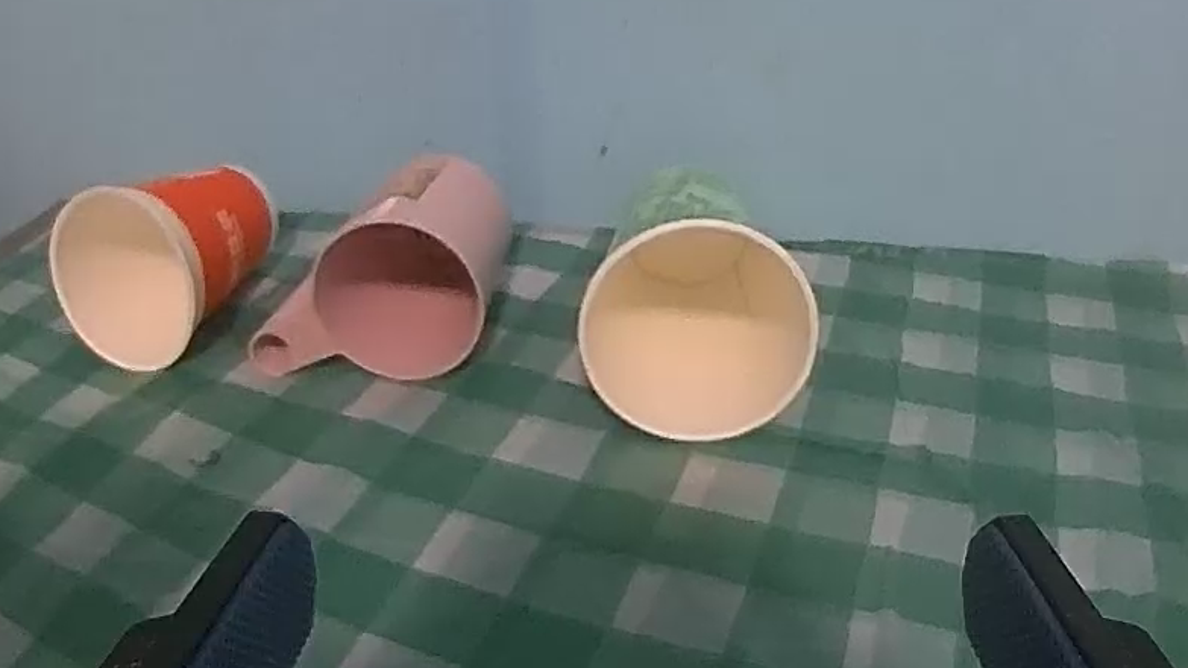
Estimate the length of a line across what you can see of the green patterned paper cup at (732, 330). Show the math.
Real size ≈ 8.8 cm
Edge pixels: (577, 330), (820, 330)
Size in the image = 820 - 577 = 243 px
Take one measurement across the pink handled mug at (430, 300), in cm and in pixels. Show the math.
Real size ≈ 7.6 cm
Edge pixels: (337, 232), (481, 337)
Size in the image = √((481 - 337)² + (337 - 232)²) = 178 px
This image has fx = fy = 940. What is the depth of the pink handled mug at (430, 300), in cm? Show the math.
Distance from the camera = focal length × real size / size in the image = 940 × 7.6 / 178 = 40.1 cm
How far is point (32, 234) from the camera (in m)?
0.529
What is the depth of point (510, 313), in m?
0.436
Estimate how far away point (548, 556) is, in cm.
29.5
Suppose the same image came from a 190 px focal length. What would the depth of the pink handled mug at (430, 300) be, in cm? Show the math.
Distance from the camera = focal length × real size / size in the image = 190 × 7.6 / 178 = 8.1 cm
